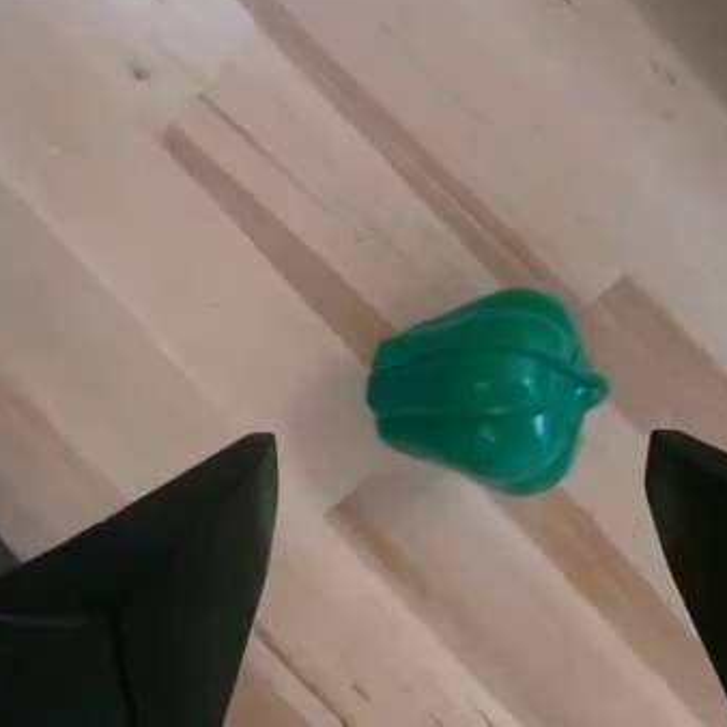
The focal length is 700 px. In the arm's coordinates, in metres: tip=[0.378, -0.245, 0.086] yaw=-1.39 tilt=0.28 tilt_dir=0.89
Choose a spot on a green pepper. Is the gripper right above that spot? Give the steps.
Green pepper: at (485, 383)
Where the gripper would land: (493, 396)
Offset right in the picture ≈ -0.002 m
Offset up in the picture ≈ 0.003 m
Picture right, in the arm's axes = (cos(yaw), sin(yaw)) = (cos(-1.39), sin(-1.39)) = (0.180, -0.984)
Picture up, in the arm's axes = (-sin(yaw), cos(yaw)) = (0.984, 0.180)
Move = offset right · picture right + offset up · picture up = -0.002 · (0.180, -0.984) + 0.003 · (0.984, 0.180) = (0.003, 0.003) m
Target = tip + move = (0.378, -0.245) + (0.003, 0.003) = (0.381, -0.242) m
Distance to move = √(0.003² + 0.003²) = 0.004 m
Lined up (within 0.02 m)? 0.004 < 0.02, so yes
